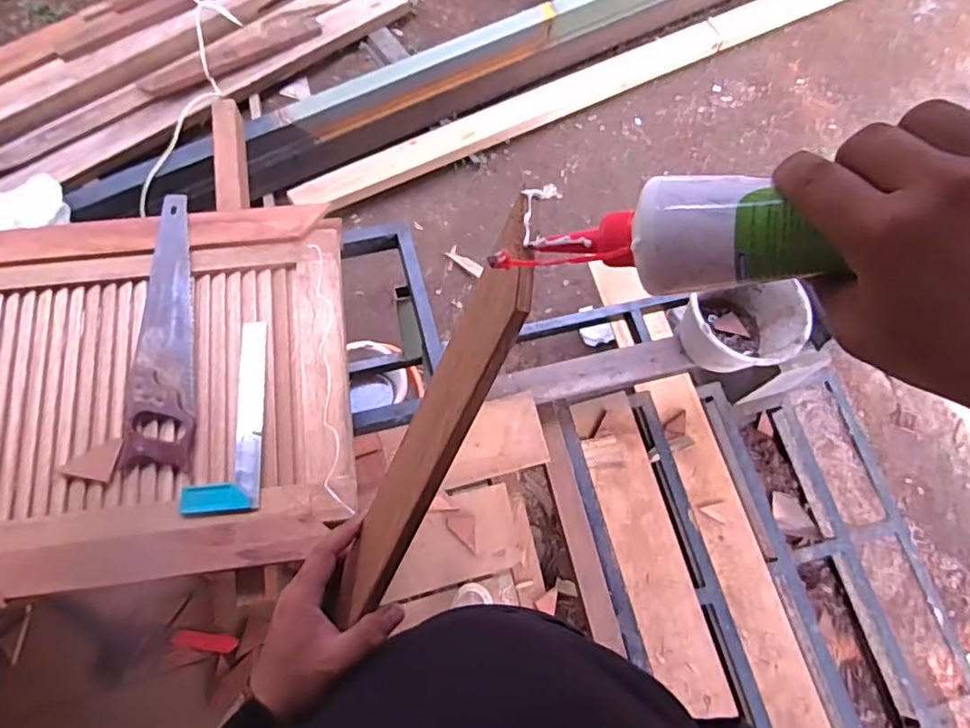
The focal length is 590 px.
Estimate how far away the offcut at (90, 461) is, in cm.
91.5
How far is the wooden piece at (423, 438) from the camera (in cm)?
40.4
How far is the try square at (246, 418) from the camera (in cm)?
92.7
